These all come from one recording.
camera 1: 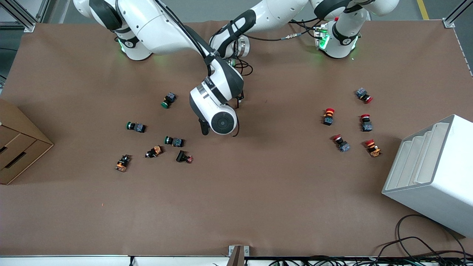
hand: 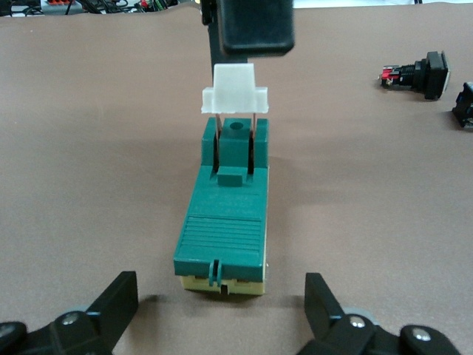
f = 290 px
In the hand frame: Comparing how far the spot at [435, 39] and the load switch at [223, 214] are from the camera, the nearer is the load switch at [223, 214].
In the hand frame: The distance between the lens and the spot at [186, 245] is 14 cm.
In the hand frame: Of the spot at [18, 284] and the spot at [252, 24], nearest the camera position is the spot at [252, 24].
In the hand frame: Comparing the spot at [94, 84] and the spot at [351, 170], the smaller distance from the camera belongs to the spot at [351, 170].
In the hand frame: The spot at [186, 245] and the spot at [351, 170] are 14 cm apart.
